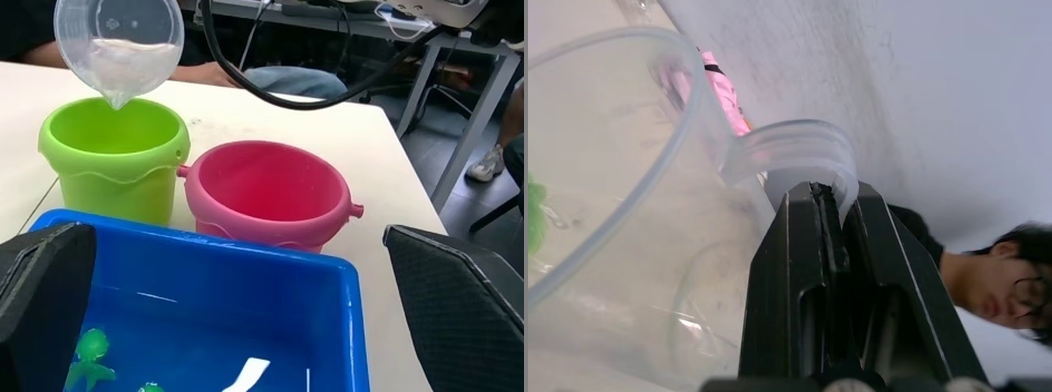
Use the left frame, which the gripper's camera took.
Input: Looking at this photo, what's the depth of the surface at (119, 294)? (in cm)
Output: Along the camera's viewing axis, the surface at (119, 294) is 26.4 cm out.
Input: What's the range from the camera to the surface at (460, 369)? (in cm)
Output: The surface at (460, 369) lies at roughly 7.1 cm from the camera.
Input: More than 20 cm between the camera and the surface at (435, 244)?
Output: no
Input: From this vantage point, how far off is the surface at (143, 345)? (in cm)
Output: From the viewpoint of this photo, the surface at (143, 345) is 25.2 cm away.
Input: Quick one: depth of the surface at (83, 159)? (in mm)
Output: In camera coordinates, the surface at (83, 159) has a depth of 284 mm.
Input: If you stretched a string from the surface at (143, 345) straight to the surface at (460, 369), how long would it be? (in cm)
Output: Measured point to point, the surface at (143, 345) and the surface at (460, 369) are 21.7 cm apart.
